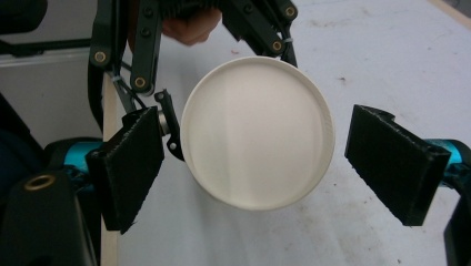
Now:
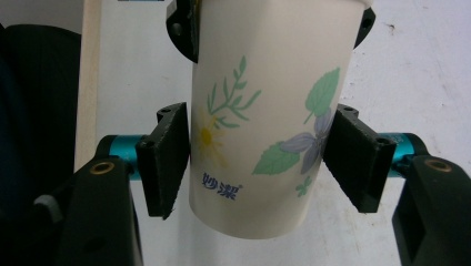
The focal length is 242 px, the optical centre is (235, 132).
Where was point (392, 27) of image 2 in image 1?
[343, 79]
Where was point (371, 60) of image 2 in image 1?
[332, 108]
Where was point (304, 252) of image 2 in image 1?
out of view
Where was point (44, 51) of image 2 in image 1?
hidden
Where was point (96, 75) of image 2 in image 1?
hidden
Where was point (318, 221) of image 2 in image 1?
[316, 253]
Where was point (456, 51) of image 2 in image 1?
[403, 85]
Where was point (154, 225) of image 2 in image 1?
out of view
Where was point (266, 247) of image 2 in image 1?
out of view
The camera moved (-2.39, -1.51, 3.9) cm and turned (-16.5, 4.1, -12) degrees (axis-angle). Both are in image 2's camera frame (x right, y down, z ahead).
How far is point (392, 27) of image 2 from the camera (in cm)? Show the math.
Match in image 1: (343, 79)
Lens distortion: small
With the camera's turn undone = (343, 79) rotated by (16.5, -4.1, 12) degrees = (349, 27)
Disparity in x = 349 - 392 = -43 px
Pixels from centre = 349 - 235 = 114 px
Depth = (focal length * move right - pixels from centre * move ahead) / disparity = (242 * (-2.39) - 114 * 3.9) / (-43) = (-578.38 - 444.6) / (-43) = -1022.98 / (-43) = 23.8 cm
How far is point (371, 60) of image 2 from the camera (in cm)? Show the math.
Match in image 1: (332, 108)
Lens distortion: small
With the camera's turn undone = (332, 108) rotated by (16.5, -4.1, 12) degrees = (328, 56)
Disparity in x = 328 - 371 = -43 px
Pixels from centre = 328 - 235 = 93 px
Depth = (focal length * move right - pixels from centre * move ahead) / disparity = (242 * (-2.39) - 93 * 3.9) / (-43) = (-578.38 - 362.7) / (-43) = -941.08 / (-43) = 21.9 cm
